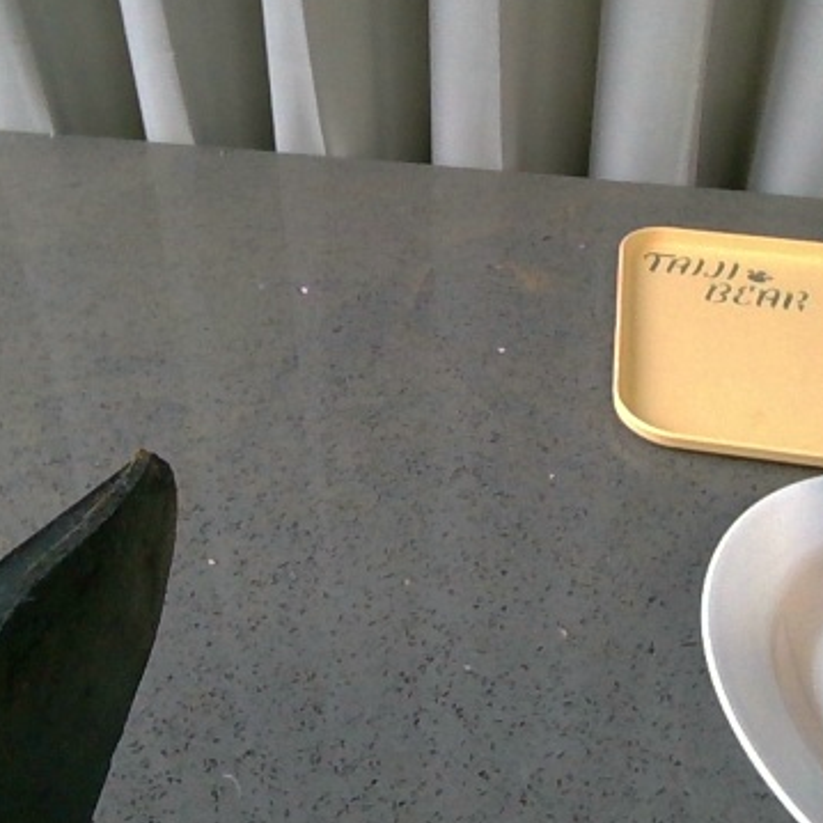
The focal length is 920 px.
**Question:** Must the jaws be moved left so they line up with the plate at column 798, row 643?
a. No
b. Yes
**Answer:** a.

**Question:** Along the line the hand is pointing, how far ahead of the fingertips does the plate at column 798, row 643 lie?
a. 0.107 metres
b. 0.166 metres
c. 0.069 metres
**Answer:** b.

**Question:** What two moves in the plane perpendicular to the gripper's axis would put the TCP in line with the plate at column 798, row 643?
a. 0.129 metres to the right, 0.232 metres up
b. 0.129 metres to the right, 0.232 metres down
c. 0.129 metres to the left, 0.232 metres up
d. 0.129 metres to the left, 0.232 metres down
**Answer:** b.

